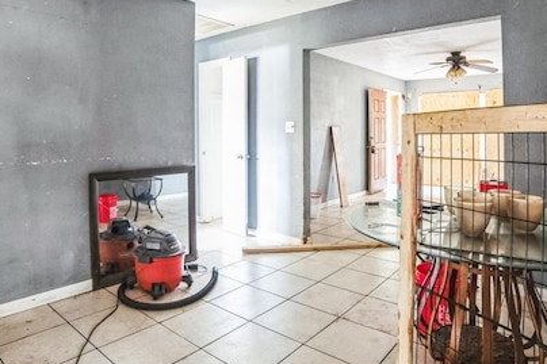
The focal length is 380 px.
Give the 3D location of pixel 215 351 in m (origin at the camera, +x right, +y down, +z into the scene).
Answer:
(-0.35, 0.98, 2.33)

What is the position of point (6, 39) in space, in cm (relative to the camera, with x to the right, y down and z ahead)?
(-189, -100, 249)

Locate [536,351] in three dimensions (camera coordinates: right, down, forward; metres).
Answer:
(1.48, 0.94, 2.37)

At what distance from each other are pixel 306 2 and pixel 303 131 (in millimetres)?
1369

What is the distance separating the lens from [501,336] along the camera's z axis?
2.21 metres

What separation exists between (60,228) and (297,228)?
2.45 m

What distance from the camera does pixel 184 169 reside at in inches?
147

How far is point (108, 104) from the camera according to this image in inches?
123

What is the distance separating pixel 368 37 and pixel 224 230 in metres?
2.86

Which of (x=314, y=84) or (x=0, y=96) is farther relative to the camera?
(x=314, y=84)

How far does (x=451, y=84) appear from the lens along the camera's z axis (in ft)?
27.1

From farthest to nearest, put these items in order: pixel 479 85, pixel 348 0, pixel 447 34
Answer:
pixel 479 85 → pixel 447 34 → pixel 348 0

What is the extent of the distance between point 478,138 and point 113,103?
25.2ft

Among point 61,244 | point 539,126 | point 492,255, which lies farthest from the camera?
point 61,244

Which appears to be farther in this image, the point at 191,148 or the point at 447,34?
the point at 447,34

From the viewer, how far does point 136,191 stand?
11.5 ft

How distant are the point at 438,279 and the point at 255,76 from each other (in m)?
3.23

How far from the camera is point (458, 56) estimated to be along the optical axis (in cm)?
571

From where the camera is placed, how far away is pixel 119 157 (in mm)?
3248

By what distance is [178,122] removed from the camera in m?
3.67

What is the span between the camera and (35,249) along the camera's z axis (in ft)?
9.15

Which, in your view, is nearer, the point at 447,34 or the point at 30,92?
the point at 30,92

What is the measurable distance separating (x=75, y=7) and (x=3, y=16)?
1.75ft
